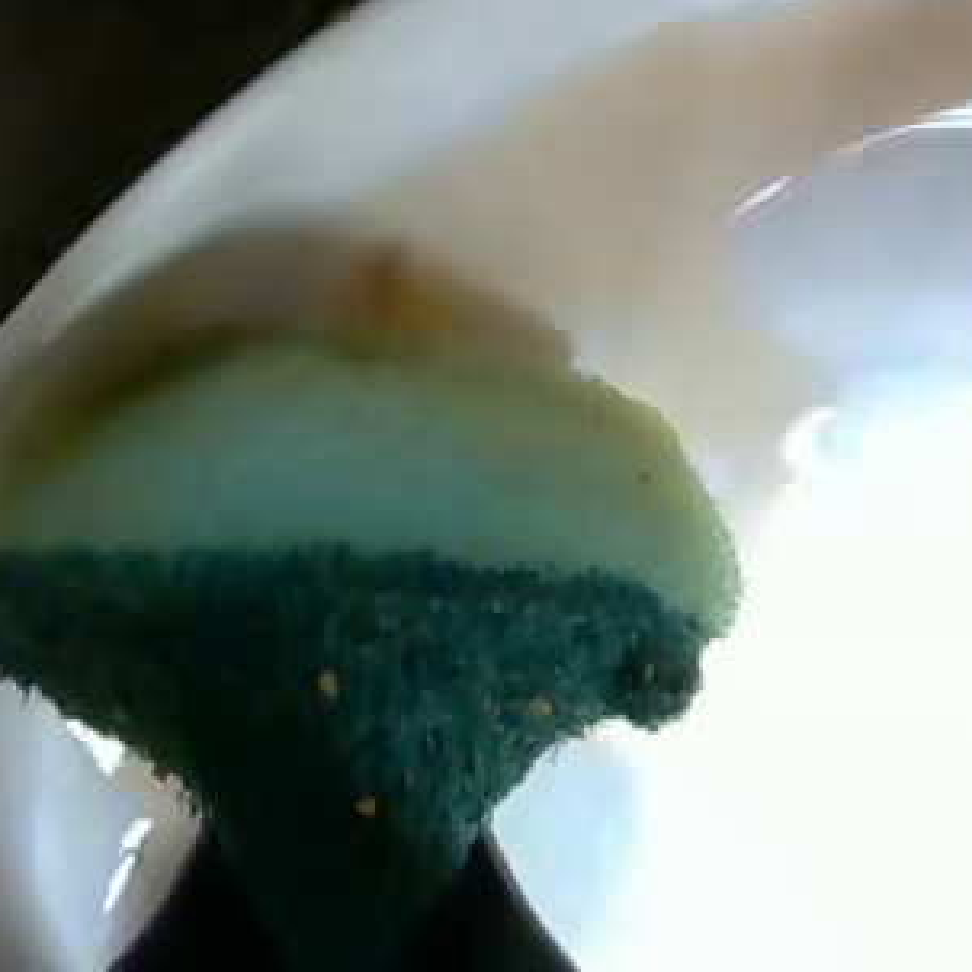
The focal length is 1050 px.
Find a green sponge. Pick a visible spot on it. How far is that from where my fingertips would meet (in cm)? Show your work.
Where the fingertips would meet: pixel (342, 765), depth ≈ 9.5 cm
Green sponge: pixel (354, 569), depth ≈ 6.9 cm
Forward = object depth - fingertip depth = 6.9 - 9.5 = -2.6 cm
Right of the fingertips ≈ 0.1 cm
Down from the fingertips ≈ -2.2 cm
Total distance = sqrt(forward^2 + right^2 + down^2) = sqrt((-2.6)^2 + 0.1^2 + (-2.2)^2) = 3.4 cm
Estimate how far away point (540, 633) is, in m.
0.069
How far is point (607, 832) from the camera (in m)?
0.106
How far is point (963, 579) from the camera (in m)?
0.100
